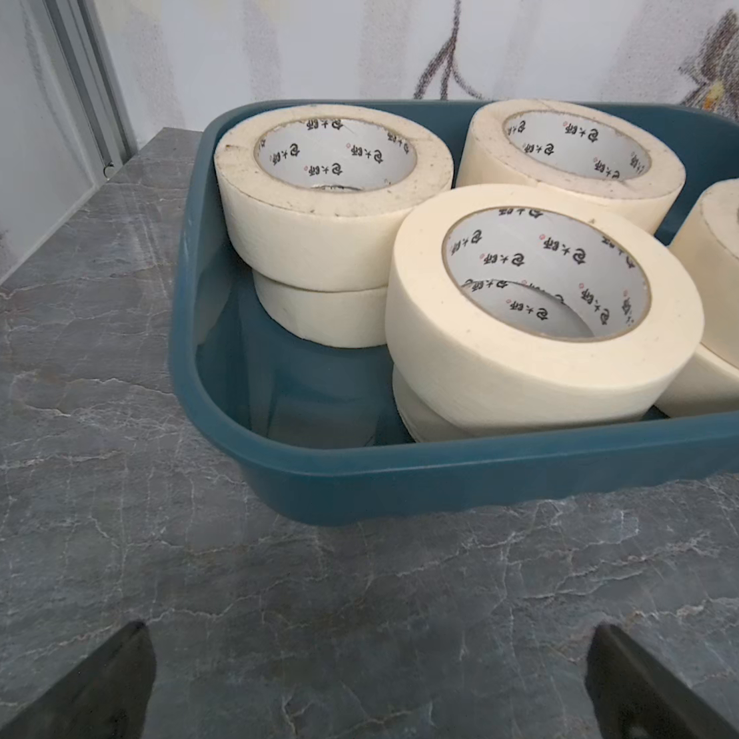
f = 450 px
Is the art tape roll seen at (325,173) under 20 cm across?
yes
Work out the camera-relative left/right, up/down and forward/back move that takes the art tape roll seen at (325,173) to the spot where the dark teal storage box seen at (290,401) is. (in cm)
1.6 cm to the left; 11.8 cm down; 2.2 cm back
